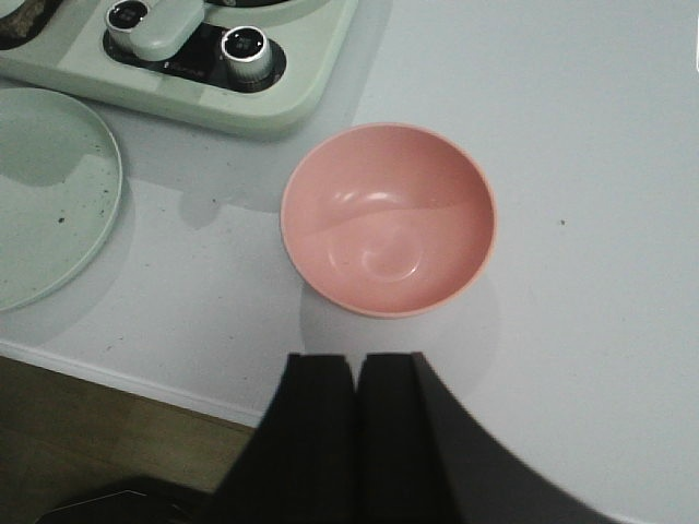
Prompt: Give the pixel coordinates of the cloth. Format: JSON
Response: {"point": null}

Prompt: depth of the pink bowl
Answer in cm. Format: JSON
Response: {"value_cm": 38.8}

Prompt: Estimate the real-world distance between point [436, 156] and point [565, 373]. Answer in cm. Format: JSON
Response: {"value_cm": 16.8}

Prompt: What's the range from the camera to point [350, 36] (cm)? Format: JSON
Response: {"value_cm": 46.6}

